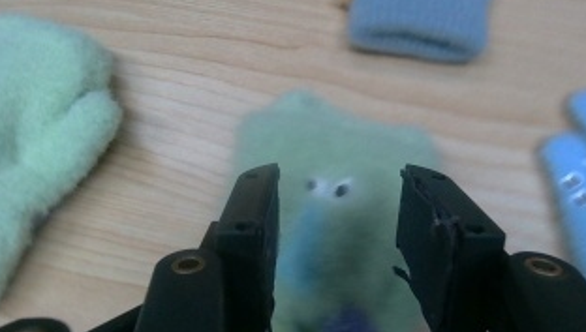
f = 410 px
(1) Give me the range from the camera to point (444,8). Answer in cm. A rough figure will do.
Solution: 17 centimetres
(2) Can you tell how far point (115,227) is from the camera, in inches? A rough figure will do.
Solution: 6 inches
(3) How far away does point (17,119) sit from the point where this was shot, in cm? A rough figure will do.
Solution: 15 centimetres
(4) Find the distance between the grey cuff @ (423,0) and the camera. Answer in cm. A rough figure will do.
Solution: 18 centimetres
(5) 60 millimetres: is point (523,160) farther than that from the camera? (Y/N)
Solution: Y
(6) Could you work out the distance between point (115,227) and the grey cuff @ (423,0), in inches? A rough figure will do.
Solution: 6 inches
